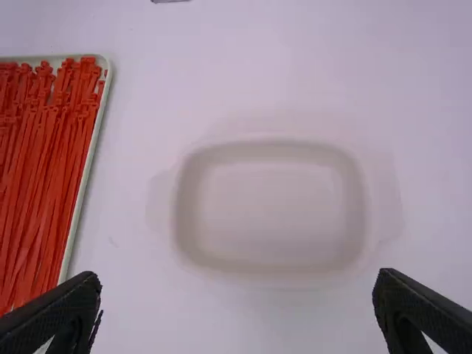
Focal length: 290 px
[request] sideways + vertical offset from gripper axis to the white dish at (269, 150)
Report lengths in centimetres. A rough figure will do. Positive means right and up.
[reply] 3, -3
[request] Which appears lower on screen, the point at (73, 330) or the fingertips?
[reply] the point at (73, 330)
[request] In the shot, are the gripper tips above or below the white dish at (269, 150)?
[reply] below
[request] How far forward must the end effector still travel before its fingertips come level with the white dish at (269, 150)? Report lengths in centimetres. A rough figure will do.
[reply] 22
